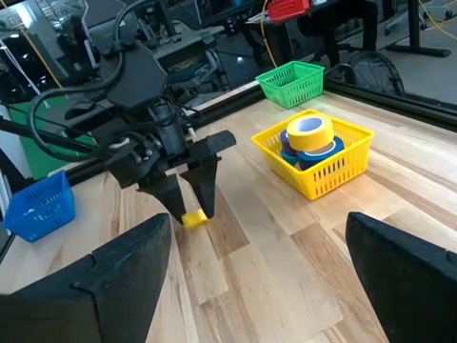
fingertip plane to the tape at 309,129: 12.6 in
lateral gap from the gripper to the tape at 309,129: Right 3.7 in
the yellow basket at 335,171 along-axis offset from fingertips: 10.4 in
the yellow basket horizontal side vs hand: Right
